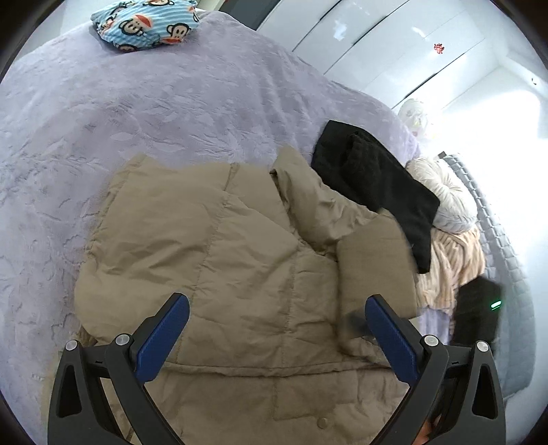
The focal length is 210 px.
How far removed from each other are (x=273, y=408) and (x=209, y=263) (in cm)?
16.0

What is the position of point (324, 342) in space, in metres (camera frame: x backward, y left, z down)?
(-0.219, -0.057, 0.126)

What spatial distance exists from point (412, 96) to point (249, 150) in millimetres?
2210

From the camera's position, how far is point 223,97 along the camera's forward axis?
1.191 ft

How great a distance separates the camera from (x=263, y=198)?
10.05 inches

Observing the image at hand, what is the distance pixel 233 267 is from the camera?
18.5cm

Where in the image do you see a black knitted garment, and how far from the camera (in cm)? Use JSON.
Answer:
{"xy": [376, 185], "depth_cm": 45.9}

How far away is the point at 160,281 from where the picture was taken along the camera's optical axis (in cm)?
14.3

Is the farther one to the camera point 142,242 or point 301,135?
point 301,135

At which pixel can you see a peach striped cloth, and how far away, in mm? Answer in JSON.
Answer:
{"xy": [451, 267], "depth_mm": 574}

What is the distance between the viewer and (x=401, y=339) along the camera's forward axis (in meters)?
0.066

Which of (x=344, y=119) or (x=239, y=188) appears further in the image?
(x=344, y=119)

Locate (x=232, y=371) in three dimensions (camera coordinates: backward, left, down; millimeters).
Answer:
(-149, 36, 116)

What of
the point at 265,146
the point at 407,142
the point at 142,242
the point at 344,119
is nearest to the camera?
the point at 142,242

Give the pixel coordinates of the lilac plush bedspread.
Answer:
(102, 136)

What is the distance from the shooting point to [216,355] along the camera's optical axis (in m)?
0.143

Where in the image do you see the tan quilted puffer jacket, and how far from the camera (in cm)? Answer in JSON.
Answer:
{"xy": [219, 246], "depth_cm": 18.5}

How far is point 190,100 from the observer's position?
0.996 feet

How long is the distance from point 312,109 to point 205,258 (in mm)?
562

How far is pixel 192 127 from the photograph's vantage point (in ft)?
0.931

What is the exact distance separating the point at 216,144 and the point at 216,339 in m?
0.274
